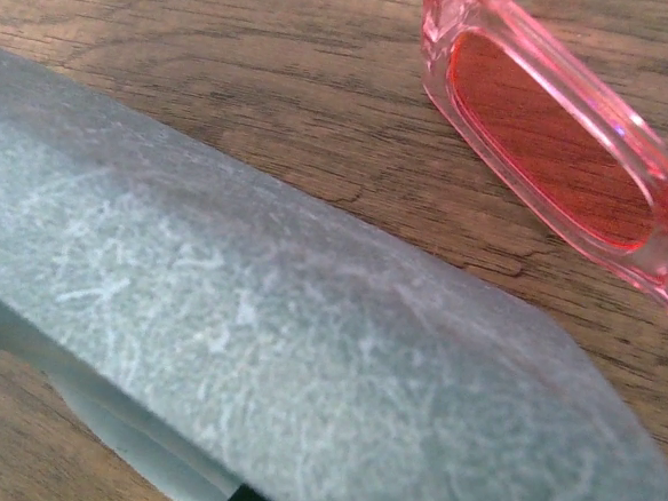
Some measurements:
Based on this photo, what's the distance between the surface at (x=389, y=47) and the surface at (x=171, y=304)? Reply in plain English.
=> Between the surface at (x=389, y=47) and the surface at (x=171, y=304), the distance is 10.4 cm.
Tell me if the surface at (x=171, y=304) is farther away than the surface at (x=213, y=121). True or false?
=> false
Of the surface at (x=269, y=406) and the surface at (x=356, y=58), which lies nearer to the camera? Reply in plain English.
=> In the depth comparison of the surface at (x=269, y=406) and the surface at (x=356, y=58), the closer one is the surface at (x=269, y=406).
